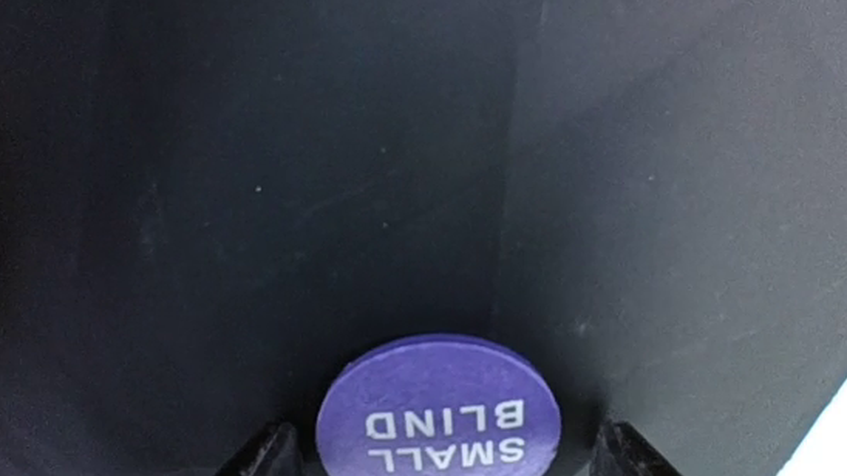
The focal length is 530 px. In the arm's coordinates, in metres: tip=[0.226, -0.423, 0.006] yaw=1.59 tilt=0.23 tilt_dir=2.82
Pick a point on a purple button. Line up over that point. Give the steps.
Purple button: at (439, 427)
Where the gripper would land: (448, 450)
Error right in the picture ≈ -0.002 m
Error up in the picture ≈ 0.007 m
Picture right, in the arm's axes = (cos(yaw), sin(yaw)) = (cos(1.59), sin(1.59)) = (-0.019, 1.000)
Picture up, in the arm's axes = (-sin(yaw), cos(yaw)) = (-1.000, -0.019)
Move = error right · picture right + error up · picture up = -0.002 · (-0.019, 1.000) + 0.007 · (-1.000, -0.019) = (-0.007, -0.002) m
New position = tip + move = (0.226, -0.423) + (-0.007, -0.002) = (0.219, -0.425) m
Length of the move = √((-0.007)² + (-0.002)²) = 0.007 m
Already lined up (within 0.02 m)? 0.007 < 0.02, so yes
